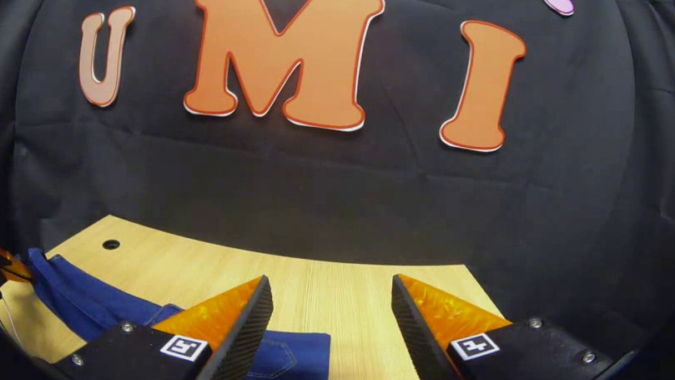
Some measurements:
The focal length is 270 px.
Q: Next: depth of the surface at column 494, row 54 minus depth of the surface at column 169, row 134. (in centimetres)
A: -8.6 cm
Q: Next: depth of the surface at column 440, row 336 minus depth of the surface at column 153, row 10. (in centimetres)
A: -21.1 cm
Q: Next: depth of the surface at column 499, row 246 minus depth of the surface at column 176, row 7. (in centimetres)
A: 31.3 cm
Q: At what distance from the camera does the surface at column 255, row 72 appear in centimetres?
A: 38.3 cm
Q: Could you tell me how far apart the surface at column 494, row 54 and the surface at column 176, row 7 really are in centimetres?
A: 59.5 cm
